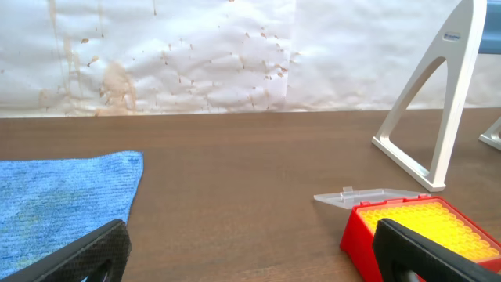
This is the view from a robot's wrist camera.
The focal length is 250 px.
Does the cloth at <65, 196> appear somewhere other than left of the photo's centre?
no
Sideways bump of the white leg at <452, 48> with the gripper: trailing edge is left or right, camera view?
left
